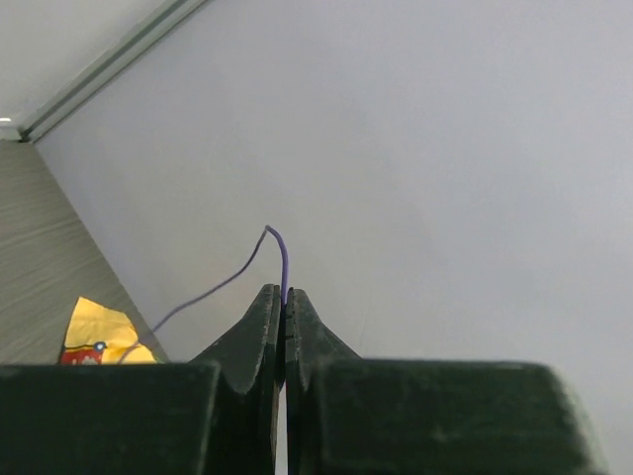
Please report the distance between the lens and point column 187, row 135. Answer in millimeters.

about 673 millimeters

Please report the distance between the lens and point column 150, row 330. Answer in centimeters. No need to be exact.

about 74 centimeters

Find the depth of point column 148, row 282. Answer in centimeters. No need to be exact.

about 75 centimeters

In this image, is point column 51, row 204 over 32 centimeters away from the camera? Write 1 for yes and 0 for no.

1

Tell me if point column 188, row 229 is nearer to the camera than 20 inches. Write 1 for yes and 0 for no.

0

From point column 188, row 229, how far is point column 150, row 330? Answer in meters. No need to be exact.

about 0.20 meters

